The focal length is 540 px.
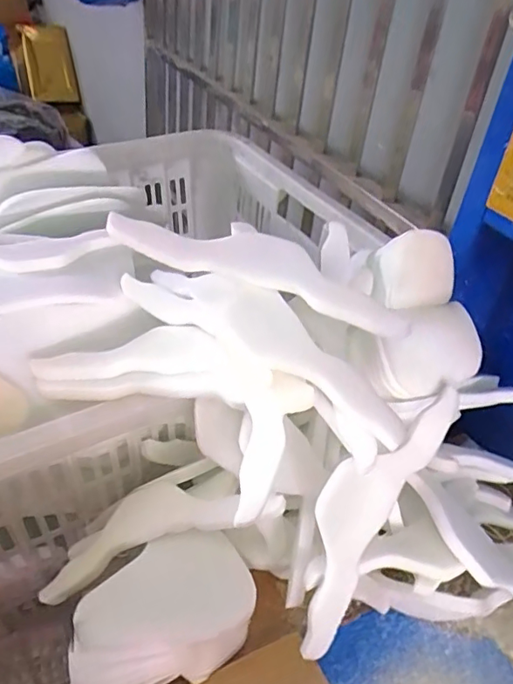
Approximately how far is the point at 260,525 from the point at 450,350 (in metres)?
0.233

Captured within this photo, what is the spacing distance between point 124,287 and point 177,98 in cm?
99.3

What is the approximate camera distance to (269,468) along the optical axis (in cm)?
39.7

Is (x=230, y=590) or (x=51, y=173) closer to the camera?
(x=230, y=590)

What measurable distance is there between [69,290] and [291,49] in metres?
0.649

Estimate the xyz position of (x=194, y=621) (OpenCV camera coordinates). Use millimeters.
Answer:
(-49, 219, 422)

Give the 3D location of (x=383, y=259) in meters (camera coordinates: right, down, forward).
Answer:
(0.111, -0.072, 0.471)

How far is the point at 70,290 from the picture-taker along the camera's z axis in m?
0.516

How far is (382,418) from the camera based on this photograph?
0.364 metres

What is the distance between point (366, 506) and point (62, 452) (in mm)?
253

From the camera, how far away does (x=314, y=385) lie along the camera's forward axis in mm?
398

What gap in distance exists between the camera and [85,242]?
0.576 meters

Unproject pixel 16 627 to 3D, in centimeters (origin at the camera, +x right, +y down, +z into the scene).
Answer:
(-29.9, 35.5, 67.1)

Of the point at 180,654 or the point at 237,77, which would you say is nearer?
the point at 180,654

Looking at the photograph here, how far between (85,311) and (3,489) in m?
0.178

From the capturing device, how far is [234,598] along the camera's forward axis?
1.412 ft

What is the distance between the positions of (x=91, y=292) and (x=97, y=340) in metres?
0.048

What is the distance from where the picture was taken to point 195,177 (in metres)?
0.959

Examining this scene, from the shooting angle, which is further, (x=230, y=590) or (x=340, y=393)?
(x=230, y=590)

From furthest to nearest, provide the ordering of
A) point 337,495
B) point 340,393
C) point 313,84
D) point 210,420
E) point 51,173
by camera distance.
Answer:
point 313,84, point 51,173, point 210,420, point 337,495, point 340,393

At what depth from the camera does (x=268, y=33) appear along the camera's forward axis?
3.370 ft

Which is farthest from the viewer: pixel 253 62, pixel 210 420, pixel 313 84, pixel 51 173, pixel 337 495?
pixel 253 62

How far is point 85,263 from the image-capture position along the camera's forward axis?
1.834 feet
